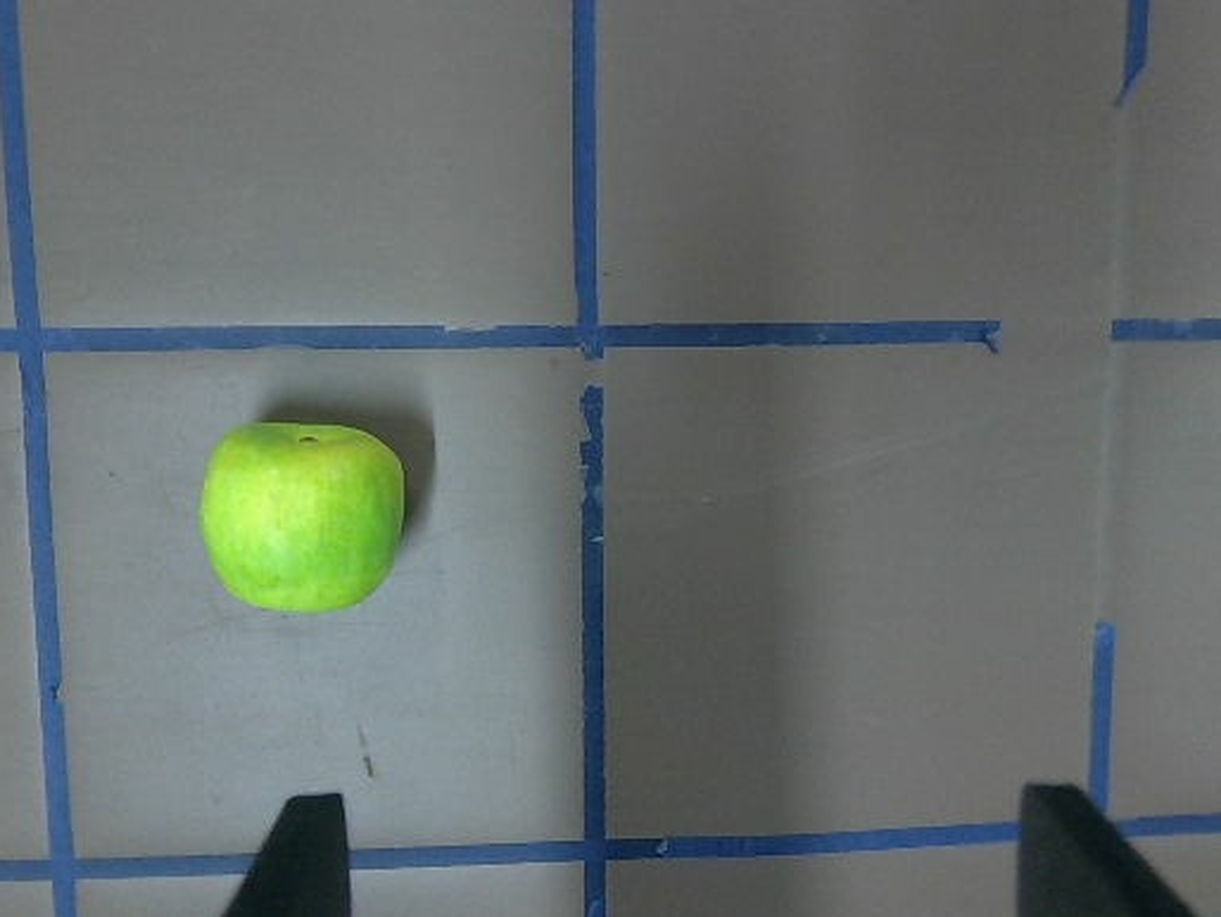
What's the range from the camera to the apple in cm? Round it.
About 41 cm.
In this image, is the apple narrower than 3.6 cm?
No.
